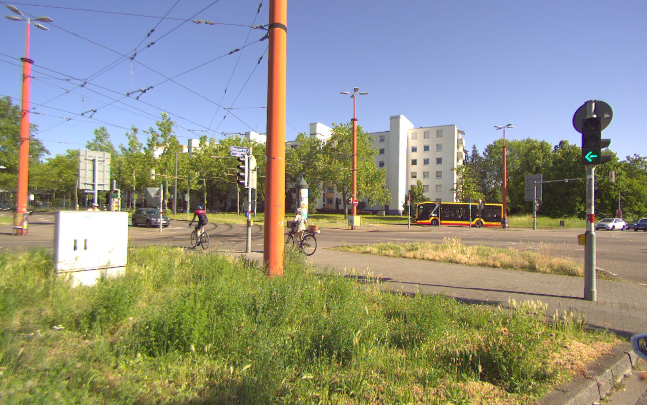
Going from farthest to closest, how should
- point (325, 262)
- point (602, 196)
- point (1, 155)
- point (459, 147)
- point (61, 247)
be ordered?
point (459, 147)
point (602, 196)
point (1, 155)
point (325, 262)
point (61, 247)

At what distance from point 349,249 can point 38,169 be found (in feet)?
299

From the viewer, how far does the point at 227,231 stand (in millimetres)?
23618

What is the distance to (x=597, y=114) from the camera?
19.7ft

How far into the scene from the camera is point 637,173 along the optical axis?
66002mm

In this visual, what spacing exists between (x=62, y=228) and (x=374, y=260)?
749cm

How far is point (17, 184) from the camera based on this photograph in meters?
19.7

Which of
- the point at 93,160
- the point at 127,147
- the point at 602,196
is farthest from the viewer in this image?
the point at 602,196

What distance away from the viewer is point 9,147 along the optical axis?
180 feet

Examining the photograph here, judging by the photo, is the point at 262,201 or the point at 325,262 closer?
the point at 262,201

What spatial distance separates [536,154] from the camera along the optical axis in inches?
2889

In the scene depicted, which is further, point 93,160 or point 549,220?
point 549,220

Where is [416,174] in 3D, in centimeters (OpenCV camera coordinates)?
(1956, -639, 7207)

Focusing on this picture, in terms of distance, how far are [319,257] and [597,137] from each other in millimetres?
7331

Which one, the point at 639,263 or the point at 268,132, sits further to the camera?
the point at 639,263

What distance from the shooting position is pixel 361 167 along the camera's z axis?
173 ft

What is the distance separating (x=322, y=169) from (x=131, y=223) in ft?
105

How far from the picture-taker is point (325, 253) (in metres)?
11.5

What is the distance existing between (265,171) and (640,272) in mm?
9997

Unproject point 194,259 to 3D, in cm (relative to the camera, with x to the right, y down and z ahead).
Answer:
(-294, 117, 739)

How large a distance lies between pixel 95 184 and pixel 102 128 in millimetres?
33213

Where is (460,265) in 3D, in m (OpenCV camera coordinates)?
(3.71, 1.62, 9.17)

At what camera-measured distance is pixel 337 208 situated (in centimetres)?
7528
